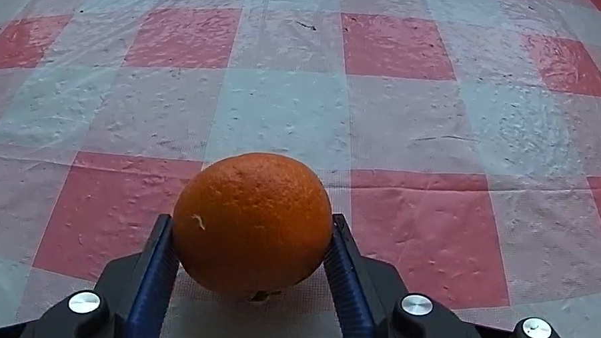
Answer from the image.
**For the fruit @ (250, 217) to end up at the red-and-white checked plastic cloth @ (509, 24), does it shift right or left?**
right

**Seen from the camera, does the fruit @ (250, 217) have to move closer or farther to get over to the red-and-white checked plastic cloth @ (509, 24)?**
farther

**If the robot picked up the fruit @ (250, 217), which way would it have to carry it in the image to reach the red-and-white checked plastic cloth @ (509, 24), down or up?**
up

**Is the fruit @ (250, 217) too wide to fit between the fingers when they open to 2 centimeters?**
yes

